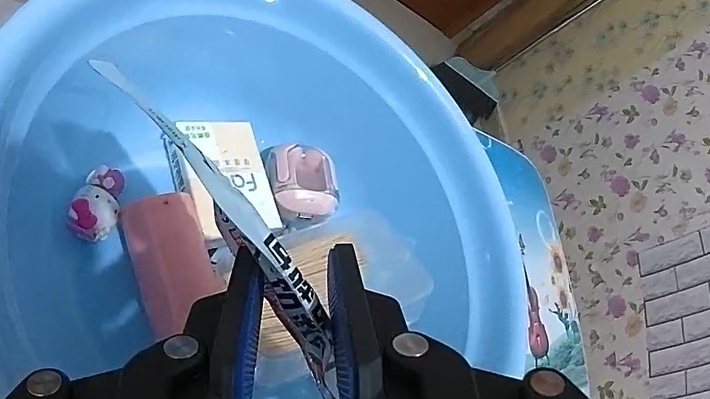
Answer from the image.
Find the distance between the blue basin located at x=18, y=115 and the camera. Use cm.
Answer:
around 13.0 centimetres
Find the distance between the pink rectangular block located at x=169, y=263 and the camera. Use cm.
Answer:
around 15.7 centimetres
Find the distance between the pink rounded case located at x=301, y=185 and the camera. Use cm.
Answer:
around 19.9 centimetres
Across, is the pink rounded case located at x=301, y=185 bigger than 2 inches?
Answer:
no
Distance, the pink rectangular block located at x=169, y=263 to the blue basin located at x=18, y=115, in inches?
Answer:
around 2.9 inches
